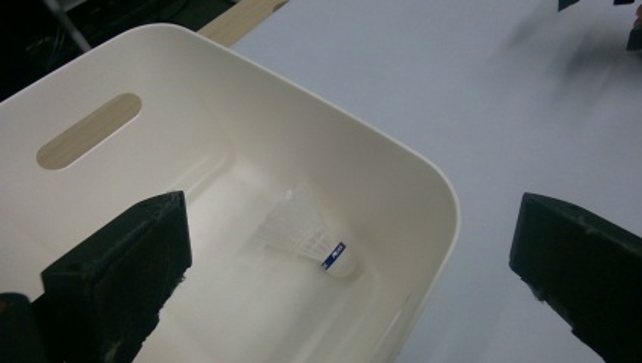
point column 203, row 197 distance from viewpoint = 328 mm
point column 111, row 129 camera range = 408 mm
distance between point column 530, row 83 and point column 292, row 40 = 315 mm
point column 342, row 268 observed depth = 270 mm
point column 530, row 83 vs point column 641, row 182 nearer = point column 641, row 182
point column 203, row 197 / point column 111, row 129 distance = 185 mm
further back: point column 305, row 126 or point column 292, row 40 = point column 292, row 40
